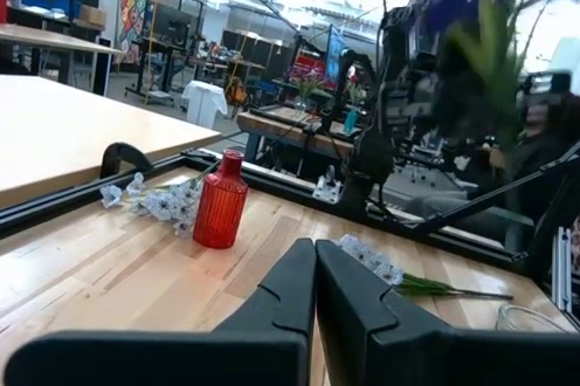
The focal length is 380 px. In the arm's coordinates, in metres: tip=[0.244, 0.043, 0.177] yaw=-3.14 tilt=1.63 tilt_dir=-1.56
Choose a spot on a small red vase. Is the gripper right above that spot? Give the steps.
Small red vase: at (220, 201)
Where the gripper would land: below the image
Gap right in the image ≈ -0.065 m
Gap up in the image ≈ 0.366 m
Image right, in the arm's axes = (cos(yaw), sin(yaw)) = (cos(-3.14), sin(-3.14)) = (-1.000, -0.002)
Image up, in the arm's axes = (-sin(yaw), cos(yaw)) = (0.002, -1.000)
Move = gap right * image right + gap up * image up = -0.065 * (-1.000, -0.002) + 0.366 * (0.002, -1.000) = (0.066, -0.366) m
New position = tip + move = (0.244, 0.043) + (0.066, -0.366) = (0.310, -0.323) m
Distance to move = sqrt(0.066^2 + (-0.366)^2) = 0.372 m
Lined up (within 0.02 m)? 0.372 >= 0.02, so no
